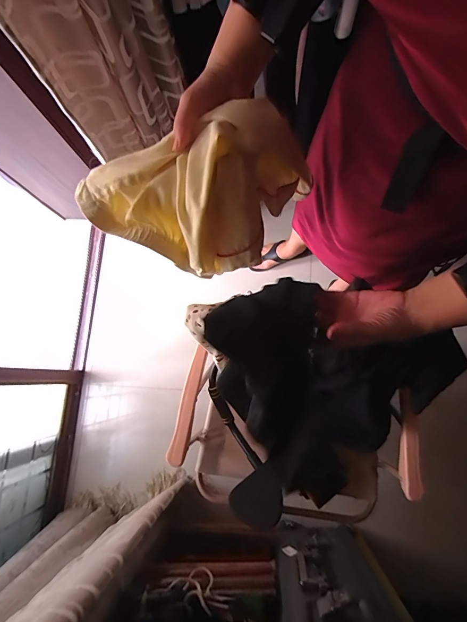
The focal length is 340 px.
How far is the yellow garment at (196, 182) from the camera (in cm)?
45.4
